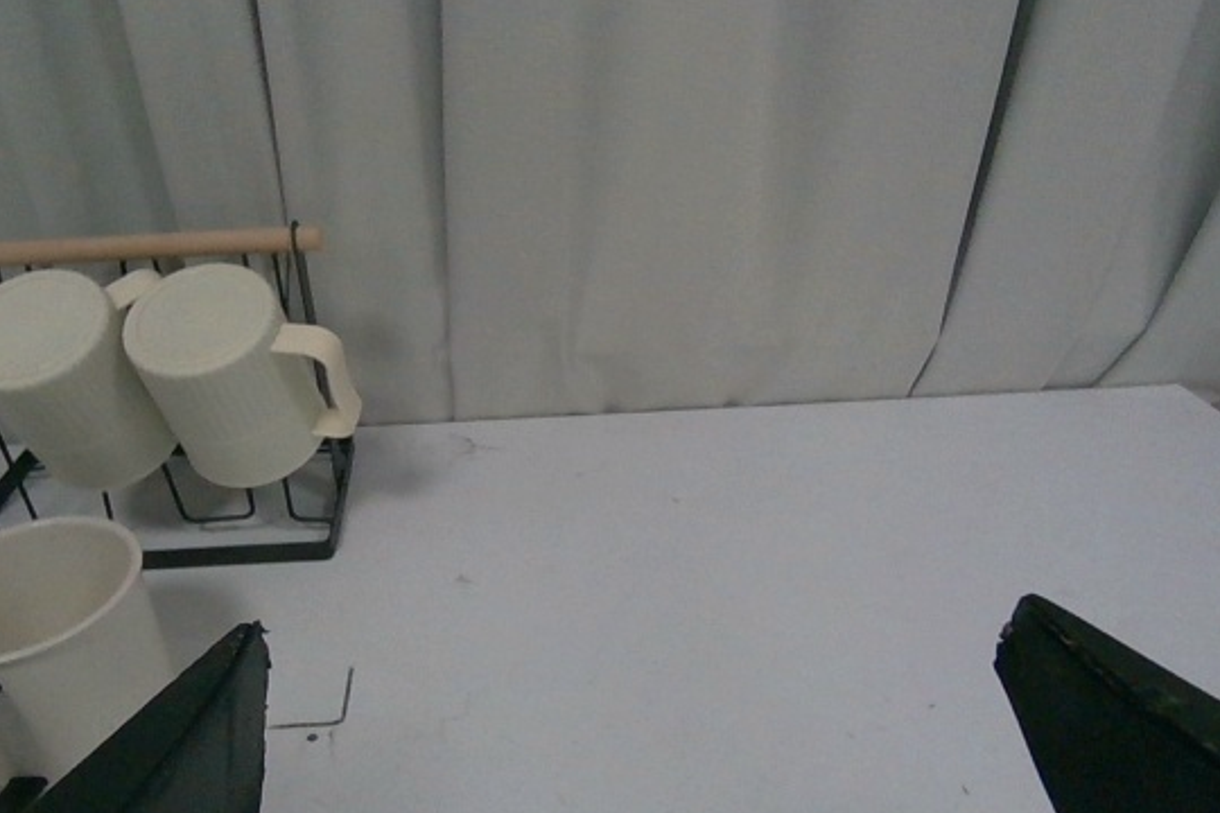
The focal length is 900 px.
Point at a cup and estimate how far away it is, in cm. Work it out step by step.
Pixel: (211, 342)
Edge pixels: (186, 268), (302, 462)
Apparent size = sqrt((302 - 186)^2 + (462 - 268)^2) = 226 px
Real size ≈ 11.6 cm
Depth = focal length * real size / apparent size = 900 * 11.6 / 226 = 46.2 cm
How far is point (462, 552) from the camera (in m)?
0.526
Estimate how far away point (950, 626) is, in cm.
46.6
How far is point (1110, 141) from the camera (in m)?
0.532
